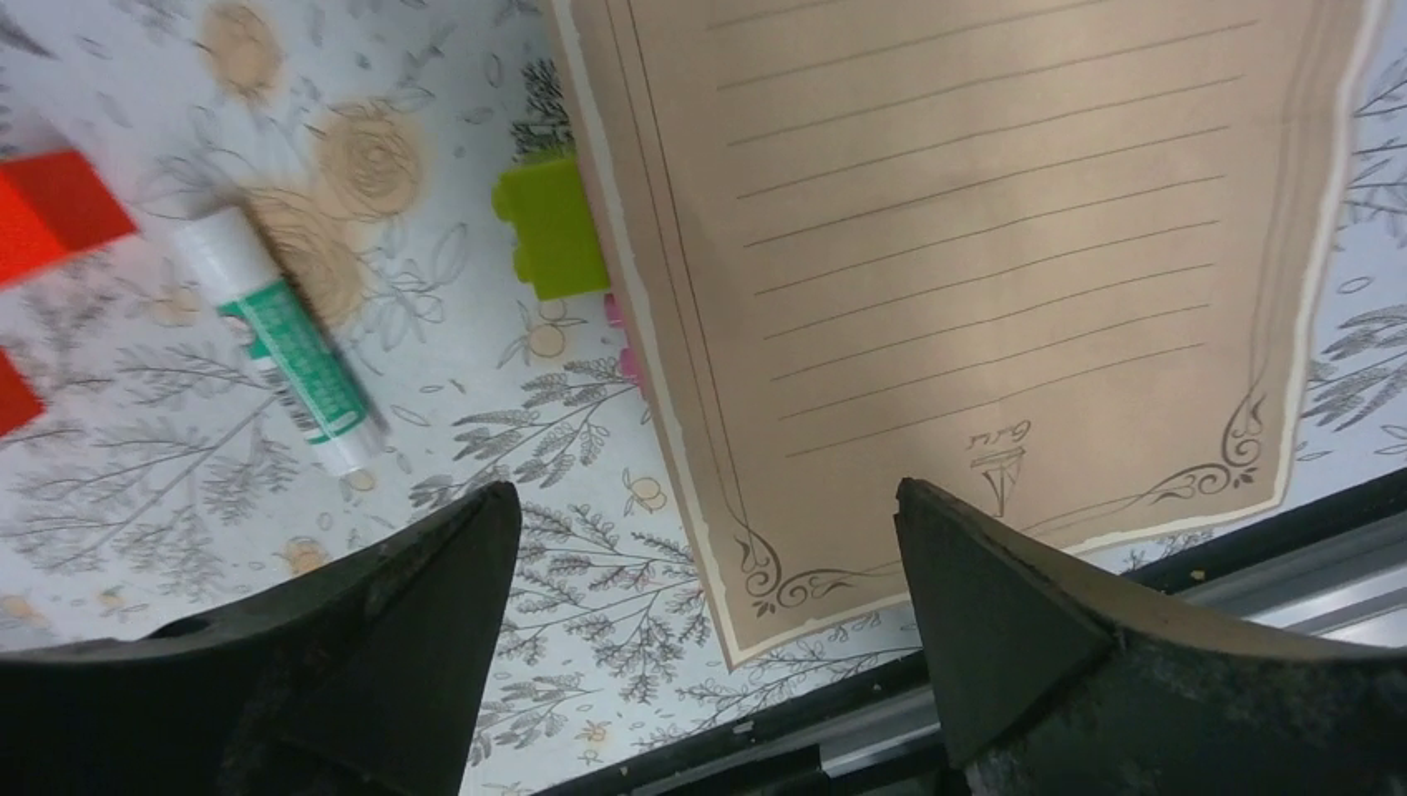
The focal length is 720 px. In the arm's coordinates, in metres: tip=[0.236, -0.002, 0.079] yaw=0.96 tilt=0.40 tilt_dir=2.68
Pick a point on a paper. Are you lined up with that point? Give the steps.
Paper: pixel (964, 211)
Going straight down, the gripper lands at: (717, 403)
Gap right in the image ~ 0.062 m
Gap up in the image ~ 0.044 m
Image right, in the arm's axes = (cos(yaw), sin(yaw)) = (cos(0.96), sin(0.96)) = (0.574, 0.819)
Image up, in the arm's axes = (-sin(yaw), cos(yaw)) = (-0.819, 0.574)
Move = gap right * image right + gap up * image up = 0.062 * (0.574, 0.819) + 0.044 * (-0.819, 0.574) = (0.000, 0.076) m
Target = tip + move = (0.236, -0.002) + (0.000, 0.076) = (0.236, 0.074) m
Length of the move = sqrt(0.000**2 + 0.076**2) = 0.076 m
Lined up (within 0.02 m)? 0.076 >= 0.02, so no
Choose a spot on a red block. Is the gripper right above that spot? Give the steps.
Red block: pixel (60, 211)
Going straight down, the gripper lands at: (717, 403)
Gap right in the image ~ -0.173 m
Gap up in the image ~ 0.045 m
Image right, in the arm's axes = (cos(yaw), sin(yaw)) = (cos(0.96), sin(0.96)) = (0.574, 0.819)
Image up, in the arm's axes = (-sin(yaw), cos(yaw)) = (-0.819, 0.574)
Move = gap right * image right + gap up * image up = -0.173 * (0.574, 0.819) + 0.045 * (-0.819, 0.574) = (-0.136, -0.116) m
Target = tip + move = (0.236, -0.002) + (-0.136, -0.116) = (0.100, -0.118) m
Length of the move = sqrt((-0.136)**2 + (-0.116)**2) = 0.179 m
Lined up (within 0.02 m)? 0.179 >= 0.02, so no
